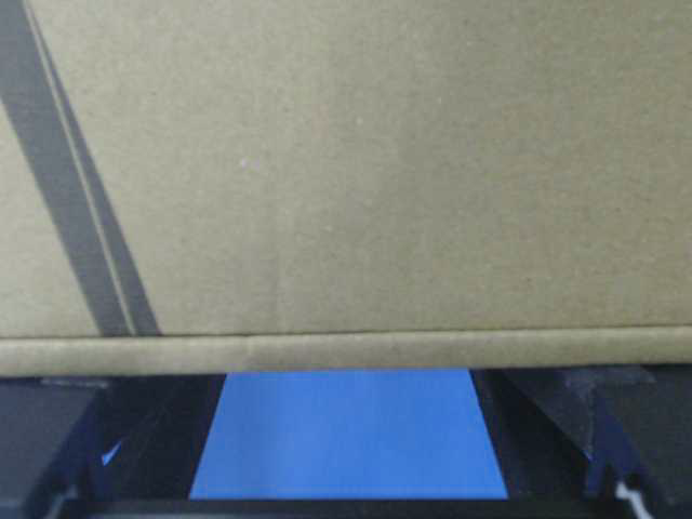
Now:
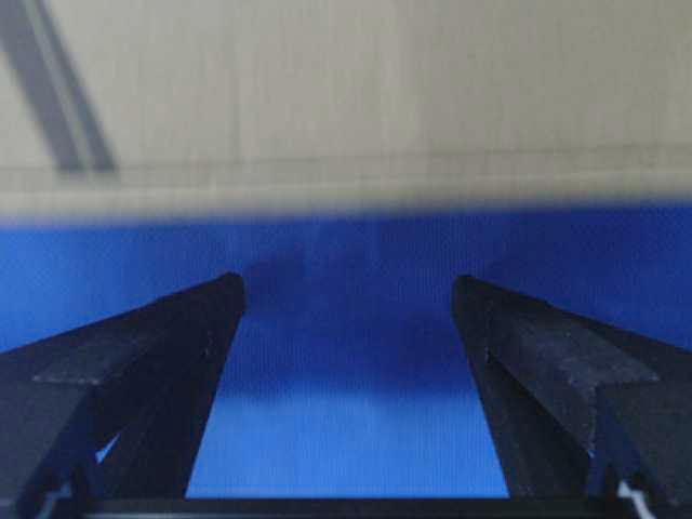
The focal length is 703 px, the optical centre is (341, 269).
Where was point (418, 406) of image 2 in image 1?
[395, 385]
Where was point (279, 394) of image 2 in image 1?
[307, 373]
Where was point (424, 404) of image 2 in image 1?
[399, 384]
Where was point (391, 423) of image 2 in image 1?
[378, 395]
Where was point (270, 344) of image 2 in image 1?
hidden
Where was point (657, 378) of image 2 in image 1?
on the gripper
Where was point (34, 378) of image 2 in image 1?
on the gripper
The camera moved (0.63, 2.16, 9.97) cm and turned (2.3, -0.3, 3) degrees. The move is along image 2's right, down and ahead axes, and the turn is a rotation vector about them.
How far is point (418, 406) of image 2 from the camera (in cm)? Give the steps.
Same point in image 1: (395, 385)
Lens distortion: small
Without the rotation = (395, 385) rotated by (-2.3, 0.3, -3) degrees = (406, 411)
Disparity in x = 406 - 418 = -12 px
Pixels from centre = 406 - 341 = 65 px
Depth = (focal length * move right - pixels from centre * move ahead) / disparity = (703 * 0.63 - 65 * 9.97) / (-12) = (442.89 - 648.05) / (-12) = -205.16 / (-12) = 17.1 cm
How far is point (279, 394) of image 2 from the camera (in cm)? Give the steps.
Same point in image 1: (307, 373)
Lens distortion: small
Without the rotation = (307, 373) rotated by (-2.3, 0.3, -3) degrees = (317, 404)
Disparity in x = 317 - 279 = 38 px
Pixels from centre = 317 - 341 = -24 px
Depth = (focal length * move right - pixels from centre * move ahead) / disparity = (703 * 0.63 - (-24) * 9.97) / 38 = (442.89 - (-239.28)) / 38 = 682.17 / 38 = 18.0 cm
